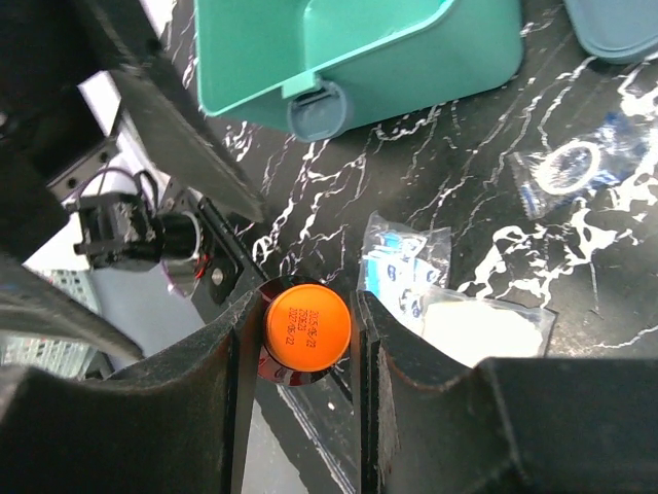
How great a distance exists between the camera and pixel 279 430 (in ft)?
1.484

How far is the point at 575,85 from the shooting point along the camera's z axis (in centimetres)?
26.2

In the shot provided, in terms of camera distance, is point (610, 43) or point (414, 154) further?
point (414, 154)

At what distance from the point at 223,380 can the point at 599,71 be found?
0.962 ft

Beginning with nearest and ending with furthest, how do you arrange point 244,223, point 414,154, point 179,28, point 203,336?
point 203,336, point 414,154, point 244,223, point 179,28

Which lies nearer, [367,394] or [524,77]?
[367,394]

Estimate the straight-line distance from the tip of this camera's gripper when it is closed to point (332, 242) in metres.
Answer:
0.248

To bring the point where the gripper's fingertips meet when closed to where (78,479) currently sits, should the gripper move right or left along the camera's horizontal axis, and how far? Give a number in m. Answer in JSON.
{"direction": "left", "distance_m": 0.017}

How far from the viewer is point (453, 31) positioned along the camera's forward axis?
0.681ft

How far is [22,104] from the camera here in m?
0.146

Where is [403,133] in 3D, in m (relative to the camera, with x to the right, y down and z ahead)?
(0.063, -0.100, 0.343)

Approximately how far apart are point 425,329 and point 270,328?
0.707 feet

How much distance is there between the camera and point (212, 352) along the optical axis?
0.276 feet

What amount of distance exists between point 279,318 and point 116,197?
0.383 meters

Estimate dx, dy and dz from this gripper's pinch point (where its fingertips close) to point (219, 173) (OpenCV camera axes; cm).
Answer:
(-4.0, -5.1, 2.7)

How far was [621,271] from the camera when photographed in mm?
249

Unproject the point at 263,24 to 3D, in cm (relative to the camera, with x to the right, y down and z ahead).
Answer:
(-6.1, -20.9, 37.1)

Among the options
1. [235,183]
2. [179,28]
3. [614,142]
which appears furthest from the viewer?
[179,28]

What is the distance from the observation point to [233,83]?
341mm

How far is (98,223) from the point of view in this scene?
0.419m

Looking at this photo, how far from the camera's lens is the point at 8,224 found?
0.160 m

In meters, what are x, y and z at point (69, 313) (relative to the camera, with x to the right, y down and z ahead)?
(-0.087, 0.021, 0.134)

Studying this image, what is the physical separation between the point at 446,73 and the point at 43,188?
0.754ft

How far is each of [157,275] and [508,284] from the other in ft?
1.683

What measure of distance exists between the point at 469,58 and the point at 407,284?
0.544 feet

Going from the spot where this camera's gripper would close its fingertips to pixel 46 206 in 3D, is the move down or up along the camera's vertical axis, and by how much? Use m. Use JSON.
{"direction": "up", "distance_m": 0.036}

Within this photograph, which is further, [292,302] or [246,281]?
[246,281]
